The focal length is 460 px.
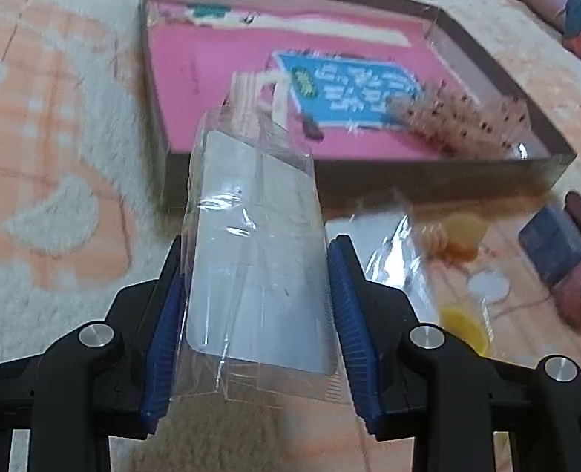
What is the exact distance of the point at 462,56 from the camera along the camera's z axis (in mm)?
395

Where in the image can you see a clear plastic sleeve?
(253, 254)

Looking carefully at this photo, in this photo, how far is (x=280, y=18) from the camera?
358 mm

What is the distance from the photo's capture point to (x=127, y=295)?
93 mm

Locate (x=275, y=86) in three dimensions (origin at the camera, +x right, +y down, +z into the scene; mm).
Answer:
(-8, -83, 246)

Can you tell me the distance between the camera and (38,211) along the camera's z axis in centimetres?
17.9

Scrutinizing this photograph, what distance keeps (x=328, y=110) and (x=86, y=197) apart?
0.547 feet

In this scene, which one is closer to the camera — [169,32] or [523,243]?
[523,243]

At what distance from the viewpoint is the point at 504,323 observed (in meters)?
0.22

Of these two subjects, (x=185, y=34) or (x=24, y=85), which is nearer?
(x=24, y=85)

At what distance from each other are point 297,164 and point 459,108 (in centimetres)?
21.1

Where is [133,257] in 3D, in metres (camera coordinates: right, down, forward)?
(-0.065, 0.010, 0.185)

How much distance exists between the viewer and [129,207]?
0.20 meters

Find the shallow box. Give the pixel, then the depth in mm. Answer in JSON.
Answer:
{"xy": [520, 173], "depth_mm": 279}

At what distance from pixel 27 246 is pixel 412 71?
1.087 feet

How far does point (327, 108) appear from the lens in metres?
0.29

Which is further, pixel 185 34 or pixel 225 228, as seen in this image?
pixel 185 34

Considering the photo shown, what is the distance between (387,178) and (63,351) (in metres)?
0.19

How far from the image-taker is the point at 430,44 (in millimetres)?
425
